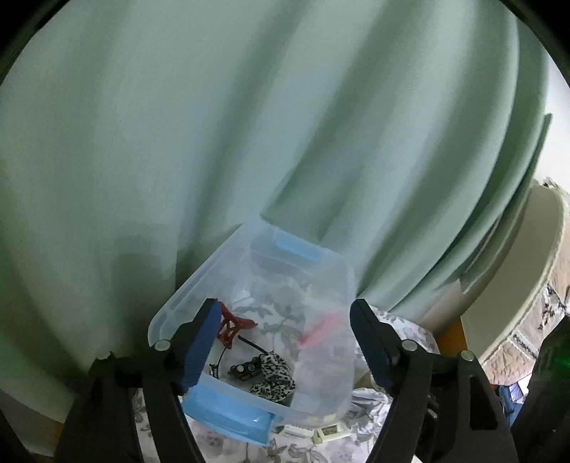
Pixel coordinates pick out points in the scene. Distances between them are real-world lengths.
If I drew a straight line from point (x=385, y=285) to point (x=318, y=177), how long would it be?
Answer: 0.299 metres
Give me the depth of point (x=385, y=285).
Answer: 0.483 metres
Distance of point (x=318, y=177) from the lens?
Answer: 0.403 metres
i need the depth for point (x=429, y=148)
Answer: 0.336 metres
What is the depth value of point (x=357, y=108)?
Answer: 0.313 metres
